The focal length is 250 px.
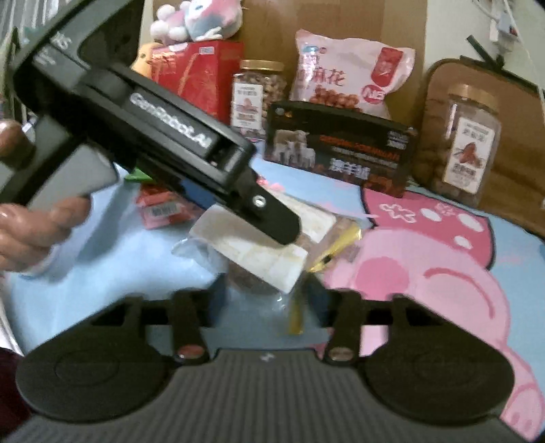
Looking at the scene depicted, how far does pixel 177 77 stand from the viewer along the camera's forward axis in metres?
0.453

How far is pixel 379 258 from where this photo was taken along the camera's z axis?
183 mm

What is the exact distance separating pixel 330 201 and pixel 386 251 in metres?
0.087

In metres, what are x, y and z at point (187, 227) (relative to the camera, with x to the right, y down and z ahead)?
(-0.066, 0.006, 0.203)

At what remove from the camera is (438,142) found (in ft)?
1.251

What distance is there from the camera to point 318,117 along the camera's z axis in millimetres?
285

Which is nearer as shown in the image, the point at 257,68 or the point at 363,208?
the point at 363,208

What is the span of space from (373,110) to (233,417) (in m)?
0.433

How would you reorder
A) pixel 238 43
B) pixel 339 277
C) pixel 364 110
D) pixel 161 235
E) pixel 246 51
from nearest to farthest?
pixel 339 277
pixel 161 235
pixel 364 110
pixel 238 43
pixel 246 51

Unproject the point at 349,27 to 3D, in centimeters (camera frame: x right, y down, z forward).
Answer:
(16.0, -37.2, 36.8)

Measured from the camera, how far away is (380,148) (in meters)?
0.265

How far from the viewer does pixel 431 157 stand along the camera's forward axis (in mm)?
405

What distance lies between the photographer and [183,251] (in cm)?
18.1

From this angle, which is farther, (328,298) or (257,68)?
(257,68)

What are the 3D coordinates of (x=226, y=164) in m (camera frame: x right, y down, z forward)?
(-0.013, -0.019, 0.083)

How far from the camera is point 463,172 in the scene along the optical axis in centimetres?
26.4

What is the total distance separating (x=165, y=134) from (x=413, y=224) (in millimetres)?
240

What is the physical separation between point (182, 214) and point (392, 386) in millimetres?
193

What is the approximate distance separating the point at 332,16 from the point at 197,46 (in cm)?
27.6

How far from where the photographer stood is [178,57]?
42.8 cm

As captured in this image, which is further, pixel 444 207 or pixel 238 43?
pixel 238 43

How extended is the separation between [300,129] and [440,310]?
253mm

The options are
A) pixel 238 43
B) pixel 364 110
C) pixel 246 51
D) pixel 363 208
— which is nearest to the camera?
pixel 363 208
